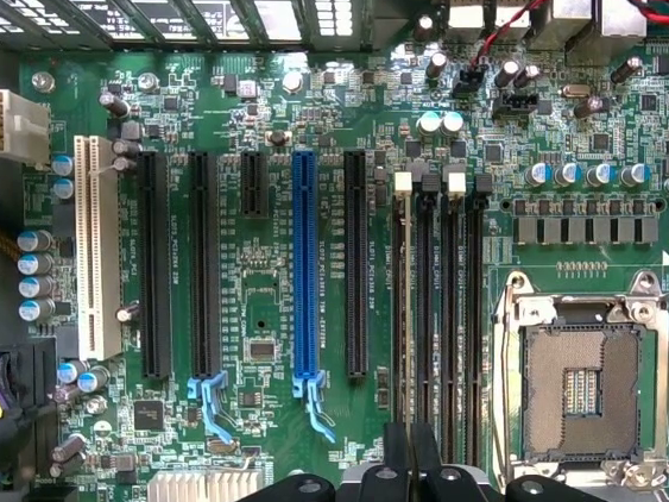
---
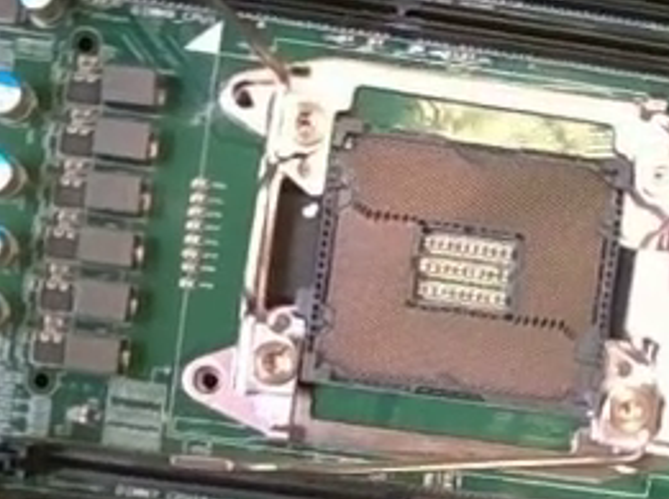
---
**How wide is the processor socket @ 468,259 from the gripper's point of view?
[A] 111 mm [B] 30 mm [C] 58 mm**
C

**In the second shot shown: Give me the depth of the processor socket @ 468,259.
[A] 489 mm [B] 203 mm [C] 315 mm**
B

